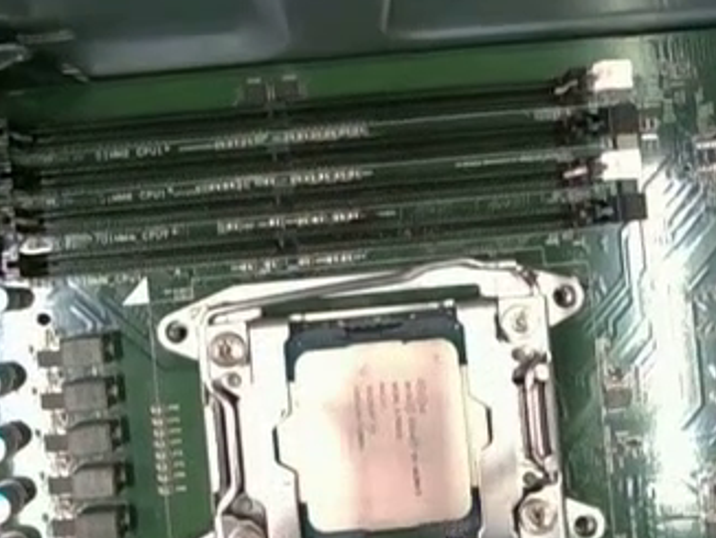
Distance of the spot at (438, 383) relative to the seated silver square cpu at (381, 451)? Round it. Tell me briefly. -> That's roughly 2 cm.
quick q: the spot at (53, 5) farther from cam than the spot at (451, 356)? Write 1 for yes and 0 for no. -> 0
What is the Euclidean distance between the spot at (662, 3) and the spot at (451, 356)? Round it. Tell me briefly. -> Roughly 10 cm in a straight line.
Find the distance between the spot at (510, 150) and the spot at (53, 5). Round it. Tell me briefly. -> That's roughly 11 cm.
how far is the spot at (106, 319) from the spot at (477, 220) in real life
Round it. Tell me briefly. -> It comes to 9 cm.
Guess how far the spot at (438, 383) is from the lens. Round it. Tell me briefly. -> About 21 cm.
